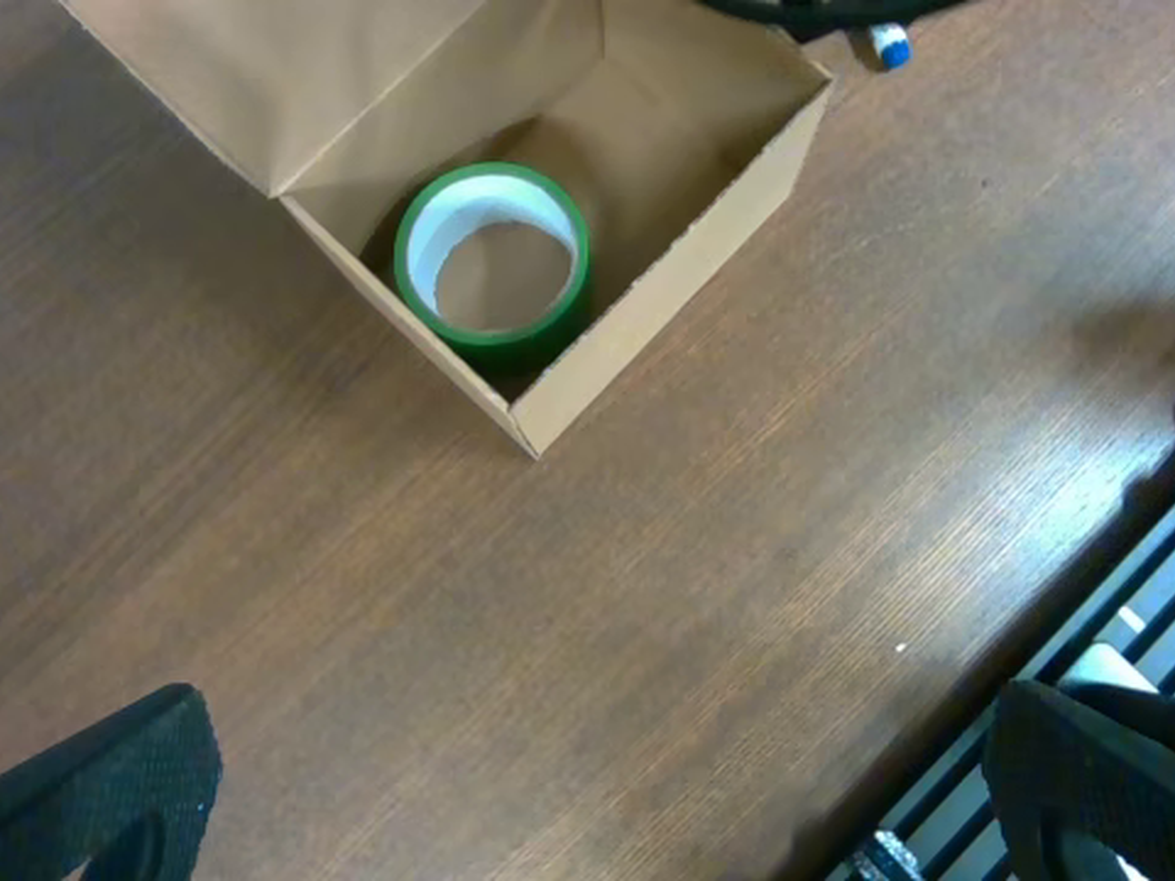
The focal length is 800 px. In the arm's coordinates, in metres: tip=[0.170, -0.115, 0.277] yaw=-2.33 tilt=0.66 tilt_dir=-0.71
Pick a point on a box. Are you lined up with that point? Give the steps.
Box: pixel (645, 96)
Going straight down, the gripper lands at: (630, 632)
Offset right in the image ≈ 0.006 m
Offset up in the image ≈ 0.284 m
Image right, in the arm's axes = (cos(yaw), sin(yaw)) = (cos(-2.33), sin(-2.33)) = (-0.688, -0.725)
Image up, in the arm's axes = (-sin(yaw), cos(yaw)) = (0.725, -0.688)
Move = offset right × image right + offset up × image up = 0.006 × (-0.688, -0.725) + 0.284 × (0.725, -0.688) = (0.202, -0.200) m
New position = tip + move = (0.170, -0.115) + (0.202, -0.200) = (0.372, -0.315) m
Distance to move = √(0.202² + (-0.200)²) = 0.284 m
Lined up (within 0.02 m)? 0.284 ≥ 0.02, so no
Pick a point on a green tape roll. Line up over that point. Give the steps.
Green tape roll: pixel (488, 194)
Going straight down, the gripper lands at: (630, 632)
Offset right in the image ≈ -0.070 m
Offset up in the image ≈ 0.207 m
Image right, in the arm's axes = (cos(yaw), sin(yaw)) = (cos(-2.33), sin(-2.33)) = (-0.688, -0.725)
Image up, in the arm's axes = (-sin(yaw), cos(yaw)) = (0.725, -0.688)
Move = offset right × image right + offset up × image up = -0.070 × (-0.688, -0.725) + 0.207 × (0.725, -0.688) = (0.198, -0.092) m
New position = tip + move = (0.170, -0.115) + (0.198, -0.092) = (0.368, -0.207) m
Distance to move = √(0.198² + (-0.092)²) = 0.218 m
Lined up already (within 0.02 m)? 0.218 ≥ 0.02, so no
